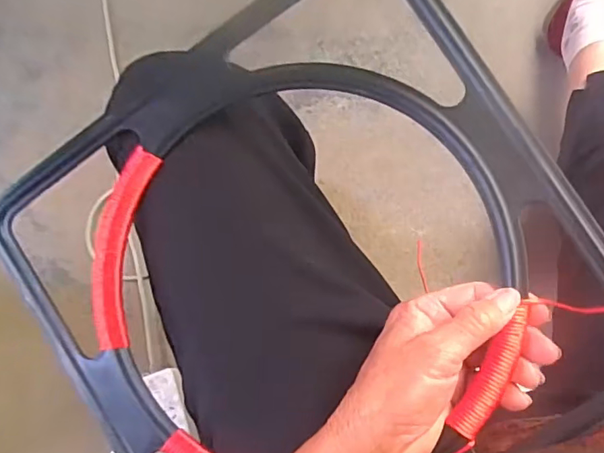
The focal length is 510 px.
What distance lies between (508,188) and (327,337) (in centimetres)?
15.3

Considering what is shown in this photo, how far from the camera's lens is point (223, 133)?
14.35 inches

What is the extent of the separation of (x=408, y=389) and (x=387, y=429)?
2.3cm

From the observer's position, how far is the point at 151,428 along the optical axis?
13.84 inches

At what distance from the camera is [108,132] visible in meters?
0.37

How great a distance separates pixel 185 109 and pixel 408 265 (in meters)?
0.55

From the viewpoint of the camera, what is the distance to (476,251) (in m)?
0.80

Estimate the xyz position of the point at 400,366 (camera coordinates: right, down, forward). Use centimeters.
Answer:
(5.1, 7.2, 25.0)

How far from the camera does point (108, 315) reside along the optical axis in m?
0.36

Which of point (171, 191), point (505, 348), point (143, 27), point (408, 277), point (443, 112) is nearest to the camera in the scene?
point (505, 348)

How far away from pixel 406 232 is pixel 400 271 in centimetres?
6.7

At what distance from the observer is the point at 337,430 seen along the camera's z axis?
250 mm

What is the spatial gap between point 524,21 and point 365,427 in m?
0.86

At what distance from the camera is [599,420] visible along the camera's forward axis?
24.3 centimetres

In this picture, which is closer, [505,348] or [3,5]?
[505,348]

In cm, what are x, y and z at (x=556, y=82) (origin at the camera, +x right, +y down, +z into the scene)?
(44.1, -24.7, 84.4)

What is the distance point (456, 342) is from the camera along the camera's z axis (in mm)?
248

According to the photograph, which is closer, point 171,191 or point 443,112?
point 443,112

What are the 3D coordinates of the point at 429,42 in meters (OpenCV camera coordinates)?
(0.237, -0.323, 0.936)

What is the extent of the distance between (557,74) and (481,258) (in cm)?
34.7

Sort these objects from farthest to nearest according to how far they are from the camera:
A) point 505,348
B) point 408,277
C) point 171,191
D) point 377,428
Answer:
point 408,277 > point 171,191 > point 505,348 > point 377,428

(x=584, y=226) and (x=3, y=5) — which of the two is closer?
(x=584, y=226)

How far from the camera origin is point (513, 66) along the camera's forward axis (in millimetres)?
884
